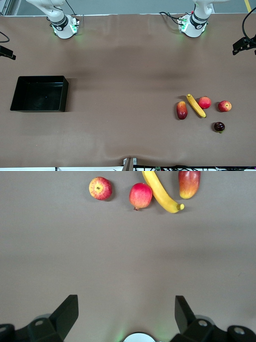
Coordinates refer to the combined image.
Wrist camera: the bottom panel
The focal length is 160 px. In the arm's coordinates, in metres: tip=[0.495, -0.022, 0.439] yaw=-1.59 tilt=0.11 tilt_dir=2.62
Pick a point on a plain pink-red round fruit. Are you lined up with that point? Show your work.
Plain pink-red round fruit: at (141, 195)
Going straight down, the gripper lands at: (140, 236)
Offset right in the picture ≈ 0.006 m
Offset up in the picture ≈ 0.138 m
Picture right, in the arm's axes = (cos(yaw), sin(yaw)) = (cos(-1.59), sin(-1.59)) = (-0.019, -1.000)
Picture up, in the arm's axes = (-sin(yaw), cos(yaw)) = (1.000, -0.019)
Move = offset right · picture right + offset up · picture up = 0.006 · (-0.019, -1.000) + 0.138 · (1.000, -0.019) = (0.138, -0.009) m
Goal = tip + move = (0.495, -0.022) + (0.138, -0.009) = (0.633, -0.031) m
Length of the move = √(0.138² + (-0.009)²) = 0.138 m
Lined up (within 0.02 m)? 0.138 ≥ 0.02, so no
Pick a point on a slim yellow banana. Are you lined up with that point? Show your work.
Slim yellow banana: at (161, 188)
Going straight down, the gripper lands at: (140, 236)
Offset right in the picture ≈ 0.071 m
Offset up in the picture ≈ 0.160 m
Picture right, in the arm's axes = (cos(yaw), sin(yaw)) = (cos(-1.59), sin(-1.59)) = (-0.019, -1.000)
Picture up, in the arm's axes = (-sin(yaw), cos(yaw)) = (1.000, -0.019)
Move = offset right · picture right + offset up · picture up = 0.071 · (-0.019, -1.000) + 0.160 · (1.000, -0.019) = (0.159, -0.074) m
Goal = tip + move = (0.495, -0.022) + (0.159, -0.074) = (0.654, -0.096) m
Length of the move = √(0.159² + (-0.074)²) = 0.175 m
Lined up (within 0.02 m)? 0.175 ≥ 0.02, so no
